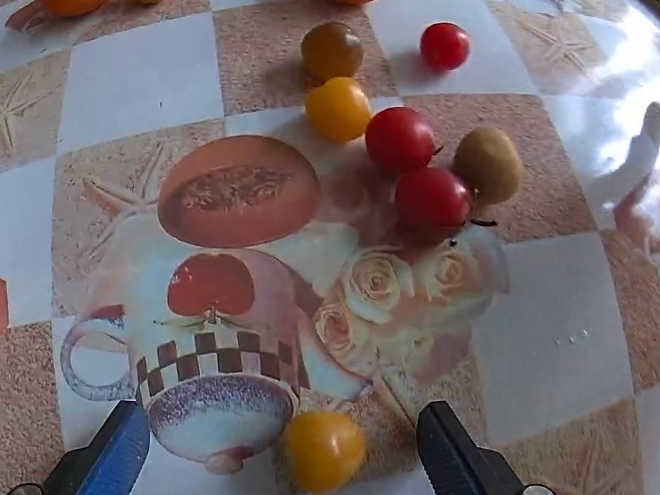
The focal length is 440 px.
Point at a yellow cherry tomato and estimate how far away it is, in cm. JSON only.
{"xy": [323, 451], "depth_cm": 10.4}
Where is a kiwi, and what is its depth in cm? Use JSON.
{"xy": [488, 164], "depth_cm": 11.8}
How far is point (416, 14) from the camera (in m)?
0.161
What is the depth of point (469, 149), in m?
0.122
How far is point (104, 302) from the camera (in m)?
0.131
